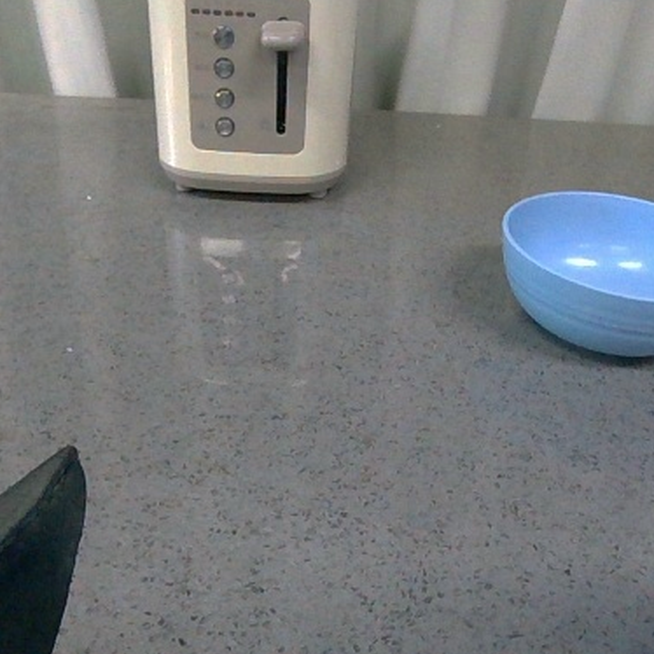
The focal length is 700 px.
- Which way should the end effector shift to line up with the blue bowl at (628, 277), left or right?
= right
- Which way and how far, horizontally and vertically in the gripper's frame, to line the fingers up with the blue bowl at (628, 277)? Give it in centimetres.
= 19.4 right, 12.0 down
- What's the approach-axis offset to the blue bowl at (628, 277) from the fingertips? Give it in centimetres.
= 31.2
